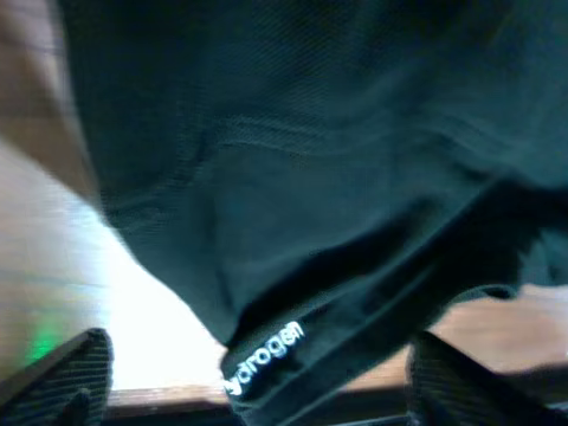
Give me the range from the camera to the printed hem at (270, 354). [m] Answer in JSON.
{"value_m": 0.156}
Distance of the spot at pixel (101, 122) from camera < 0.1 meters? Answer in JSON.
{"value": true}
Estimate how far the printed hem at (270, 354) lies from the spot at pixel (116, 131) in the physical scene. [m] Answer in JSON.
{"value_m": 0.114}
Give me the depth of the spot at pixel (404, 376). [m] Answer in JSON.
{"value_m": 0.287}
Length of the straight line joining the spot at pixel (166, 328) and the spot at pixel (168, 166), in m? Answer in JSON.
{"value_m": 0.096}
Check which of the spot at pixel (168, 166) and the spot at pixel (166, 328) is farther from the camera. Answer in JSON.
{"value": "spot at pixel (166, 328)"}
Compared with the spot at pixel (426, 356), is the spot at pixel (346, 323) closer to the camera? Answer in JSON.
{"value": false}
